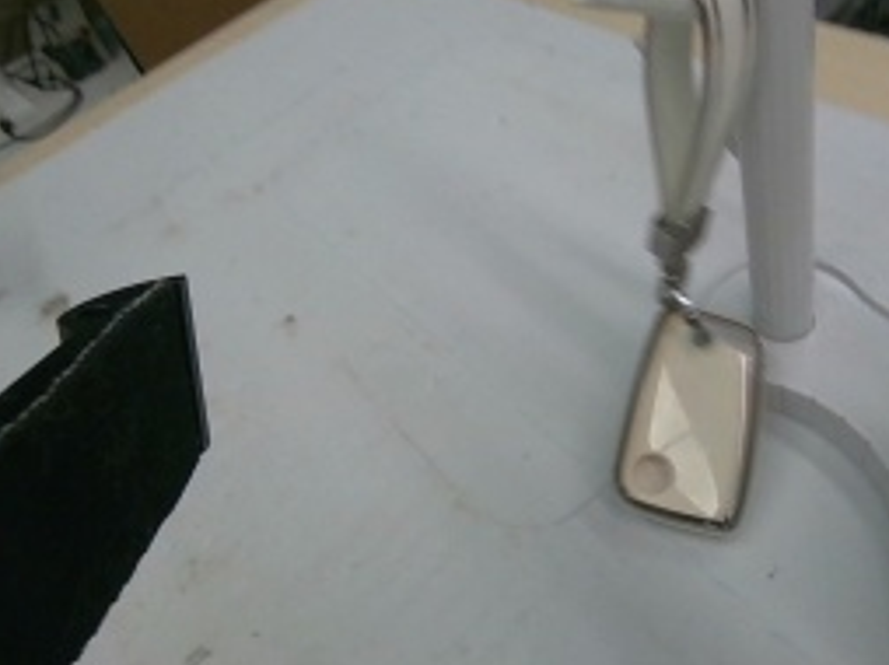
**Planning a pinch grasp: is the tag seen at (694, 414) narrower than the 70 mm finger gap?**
Yes.

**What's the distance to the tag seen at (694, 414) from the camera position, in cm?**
24.5 cm from the camera.

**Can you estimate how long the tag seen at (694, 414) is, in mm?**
I'd put the tag seen at (694, 414) at 70 mm.

